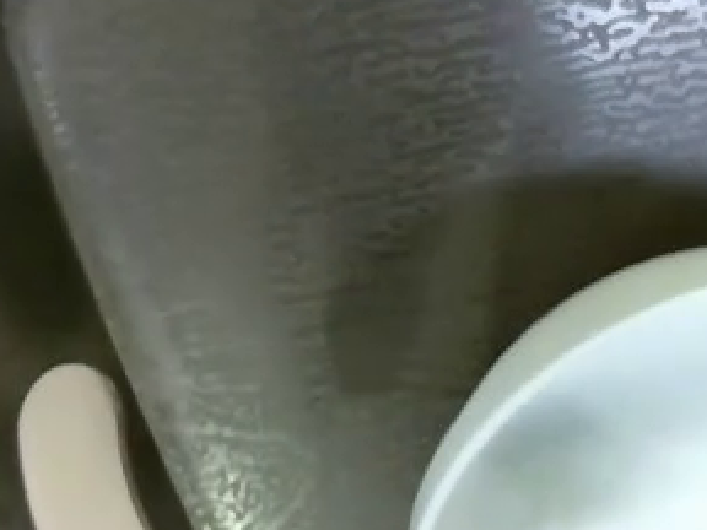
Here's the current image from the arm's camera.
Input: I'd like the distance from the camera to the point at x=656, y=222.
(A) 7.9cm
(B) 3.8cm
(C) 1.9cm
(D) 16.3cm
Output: D
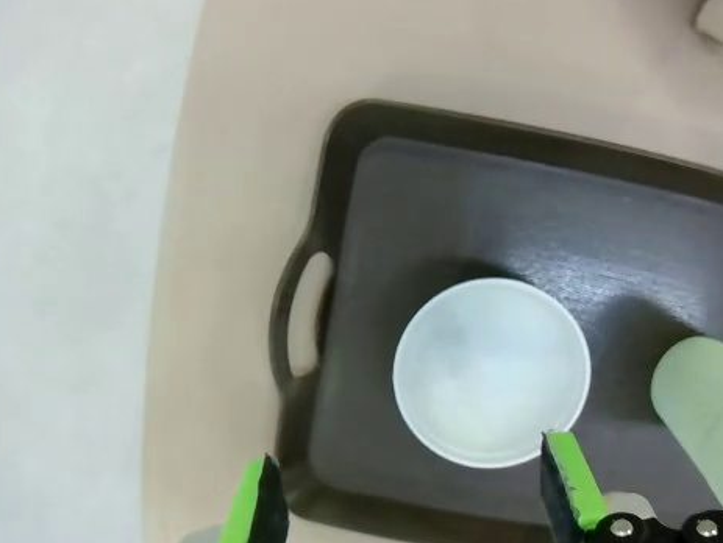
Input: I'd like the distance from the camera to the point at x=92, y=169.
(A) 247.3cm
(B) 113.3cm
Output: B
